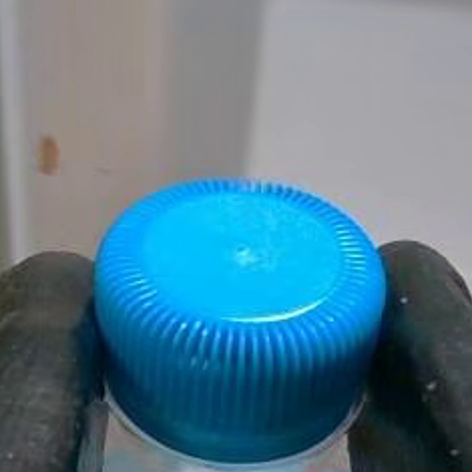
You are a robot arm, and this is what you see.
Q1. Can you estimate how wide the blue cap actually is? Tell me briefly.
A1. Around 28 mm, I'd say.

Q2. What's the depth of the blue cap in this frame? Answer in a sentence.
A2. The blue cap sits about 80 mm away.

